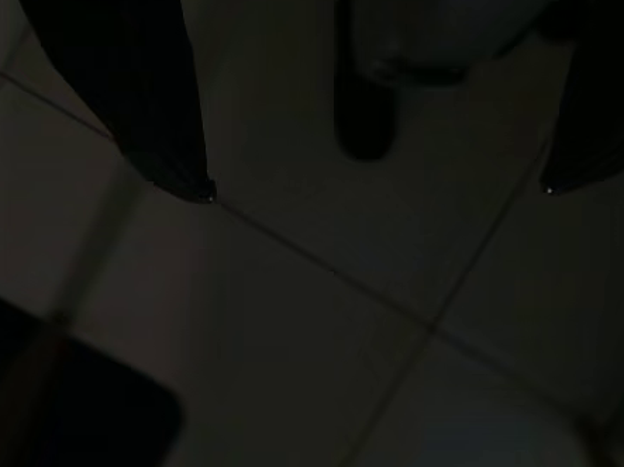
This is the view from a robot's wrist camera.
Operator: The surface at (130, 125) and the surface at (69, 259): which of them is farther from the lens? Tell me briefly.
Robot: The surface at (69, 259) lies farther out.
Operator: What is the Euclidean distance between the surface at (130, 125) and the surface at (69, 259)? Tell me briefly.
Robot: I get 66.5 centimeters.
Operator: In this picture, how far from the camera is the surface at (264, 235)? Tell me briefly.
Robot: Looks like 69.3 centimeters.
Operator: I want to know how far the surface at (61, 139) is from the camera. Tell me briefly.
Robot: 67.8 centimeters from the camera.
